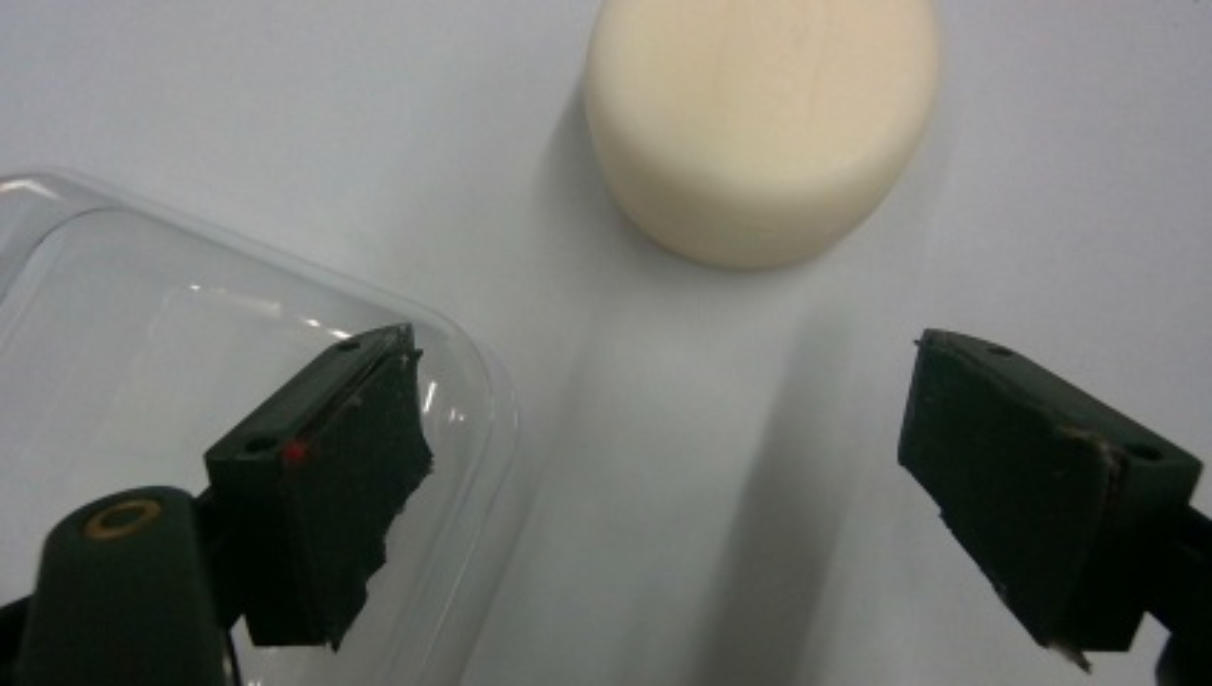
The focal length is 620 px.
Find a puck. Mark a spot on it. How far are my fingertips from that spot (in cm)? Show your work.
Where the fingertips would meet: at (659, 384), depth ≈ 11.4 cm
Puck: at (764, 127), depth ≈ 10.3 cm
Forward = object depth − fingertip depth = 10.3 − 11.4 = -1.1 cm
Right of the fingertips ≈ 1.7 cm
Down from the fingertips ≈ -4.4 cm
Straight-line distance = √(forward² + right² + down²) = √((-1.1)² + 1.7² + (-4.4)²) = 4.8 cm
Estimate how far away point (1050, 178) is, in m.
0.137
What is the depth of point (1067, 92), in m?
0.140
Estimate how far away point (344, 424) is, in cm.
7.4
